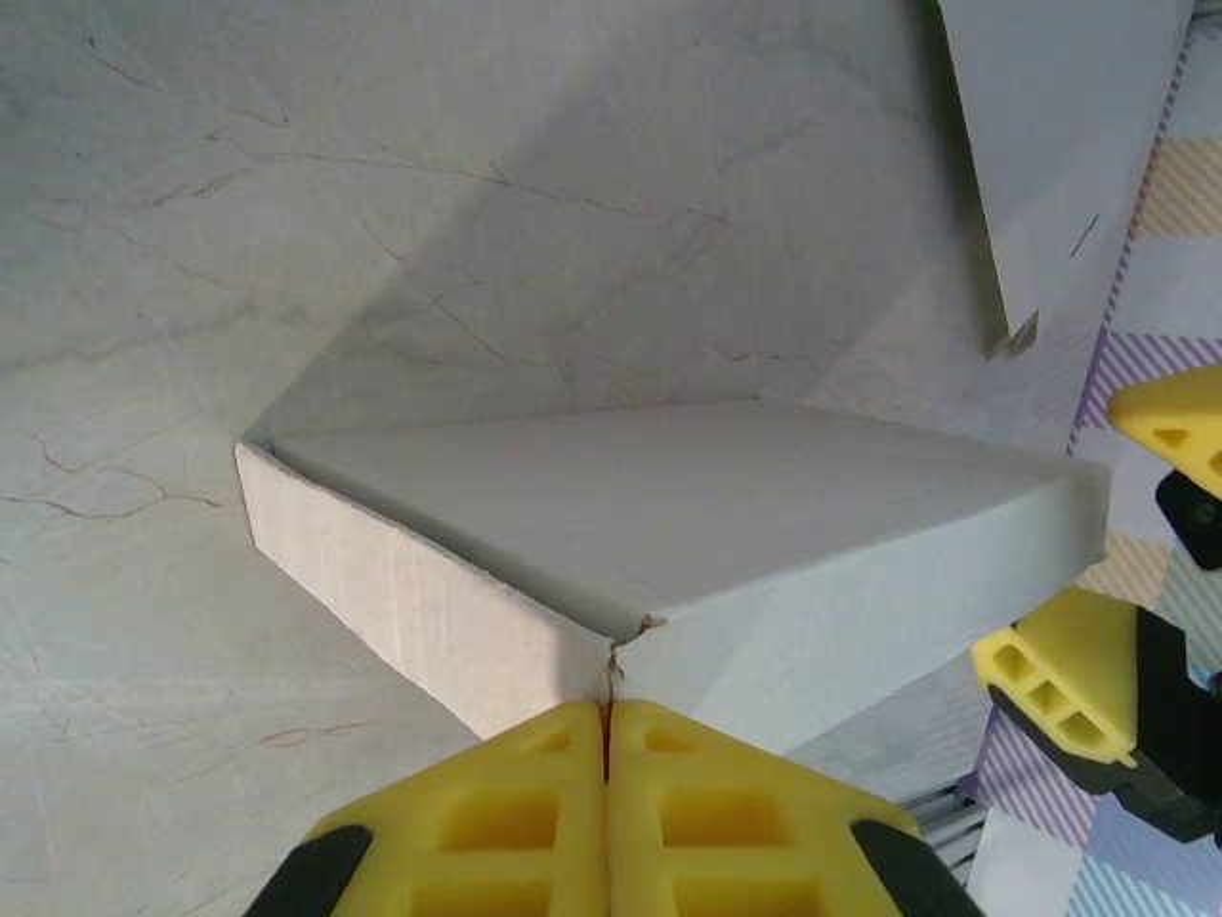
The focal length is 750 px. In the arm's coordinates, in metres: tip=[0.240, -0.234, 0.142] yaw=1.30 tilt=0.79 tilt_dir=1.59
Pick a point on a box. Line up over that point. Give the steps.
Box: pixel (669, 533)
Spot straight below the gripper: (462, 655)
Gap right in the picture ≈ 0.033 m
Gap up in the picture ≈ 0.014 m
Picture right, in the arm's axes = (cos(yaw), sin(yaw)) = (cos(1.30), sin(1.30)) = (0.267, 0.964)
Picture up, in the arm's axes = (-sin(yaw), cos(yaw)) = (-0.964, 0.267)
Move = gap right × picture right + gap up × picture up = 0.033 × (0.267, 0.964) + 0.014 × (-0.964, 0.267) = (-0.005, 0.036) m
New position = tip + move = (0.240, -0.234) + (-0.005, 0.036) = (0.235, -0.198) m
Distance to move = √((-0.005)² + 0.036²) = 0.036 m
Lined up before the move (within 0.02 m)? 0.036 ≥ 0.02, so no
